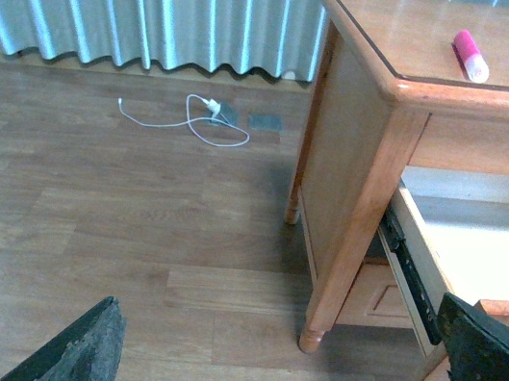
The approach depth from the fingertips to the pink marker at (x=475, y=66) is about 29.3 centimeters.
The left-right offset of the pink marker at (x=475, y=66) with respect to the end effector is 20.3 centimeters right.
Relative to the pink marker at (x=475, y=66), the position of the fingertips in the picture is lower.
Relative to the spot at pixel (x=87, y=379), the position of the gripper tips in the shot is higher.
